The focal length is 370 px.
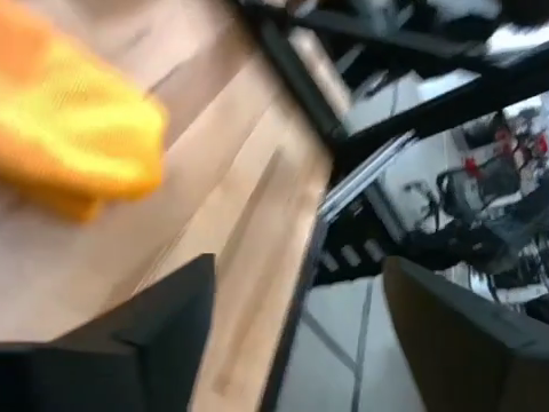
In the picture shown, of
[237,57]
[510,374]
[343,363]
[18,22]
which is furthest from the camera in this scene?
[343,363]

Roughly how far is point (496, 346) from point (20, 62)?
0.879ft

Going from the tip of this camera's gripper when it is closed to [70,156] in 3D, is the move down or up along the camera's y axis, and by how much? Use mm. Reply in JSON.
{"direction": "up", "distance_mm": 49}

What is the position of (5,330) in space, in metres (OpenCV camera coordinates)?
(-0.134, 0.062, 0.182)

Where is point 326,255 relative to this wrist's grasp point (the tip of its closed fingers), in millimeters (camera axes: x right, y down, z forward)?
(82, 68, 550)

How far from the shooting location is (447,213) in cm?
362.9

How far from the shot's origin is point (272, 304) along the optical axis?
34.7 centimetres

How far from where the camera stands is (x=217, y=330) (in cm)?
28.7

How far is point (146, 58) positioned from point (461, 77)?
0.34 meters

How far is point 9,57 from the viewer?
0.21 metres

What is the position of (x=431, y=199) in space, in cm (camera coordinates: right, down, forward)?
(164.4, -6.6, 387.1)

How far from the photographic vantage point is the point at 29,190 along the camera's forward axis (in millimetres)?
209

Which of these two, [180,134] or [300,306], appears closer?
[180,134]

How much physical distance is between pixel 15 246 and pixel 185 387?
170 mm

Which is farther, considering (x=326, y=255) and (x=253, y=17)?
(x=326, y=255)

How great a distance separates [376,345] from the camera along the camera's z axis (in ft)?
7.90

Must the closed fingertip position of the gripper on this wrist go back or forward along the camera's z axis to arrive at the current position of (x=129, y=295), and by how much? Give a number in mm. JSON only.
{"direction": "forward", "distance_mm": 129}

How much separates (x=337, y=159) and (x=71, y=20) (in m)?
0.36

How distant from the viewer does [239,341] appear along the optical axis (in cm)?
30.0

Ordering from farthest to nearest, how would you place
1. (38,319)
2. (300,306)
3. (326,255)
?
(326,255)
(300,306)
(38,319)

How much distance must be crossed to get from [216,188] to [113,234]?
112 millimetres

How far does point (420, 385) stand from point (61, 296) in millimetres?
197

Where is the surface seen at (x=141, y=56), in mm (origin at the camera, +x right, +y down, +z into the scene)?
(-113, -126, 312)

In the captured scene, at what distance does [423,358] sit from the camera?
8.3 centimetres

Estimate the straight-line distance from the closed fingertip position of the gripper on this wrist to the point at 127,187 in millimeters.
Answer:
165

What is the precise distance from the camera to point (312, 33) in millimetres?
439

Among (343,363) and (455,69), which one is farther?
(343,363)
